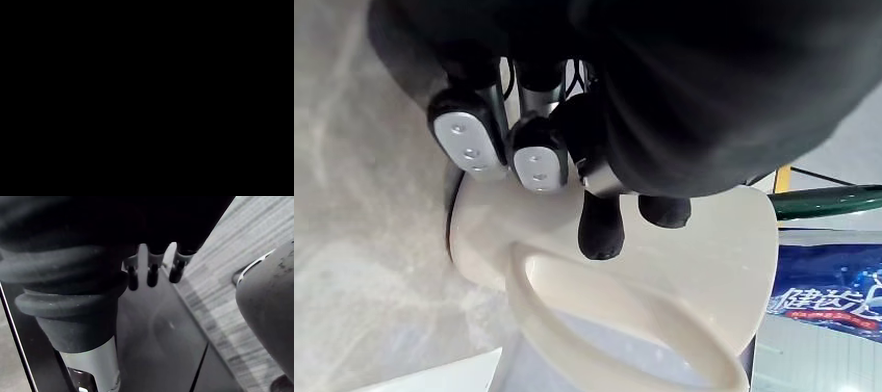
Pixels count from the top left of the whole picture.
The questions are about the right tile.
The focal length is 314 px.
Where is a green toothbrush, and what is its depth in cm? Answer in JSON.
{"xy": [835, 199], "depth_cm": 19.2}
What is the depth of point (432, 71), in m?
0.132
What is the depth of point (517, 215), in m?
0.156
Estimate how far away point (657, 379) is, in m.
0.120
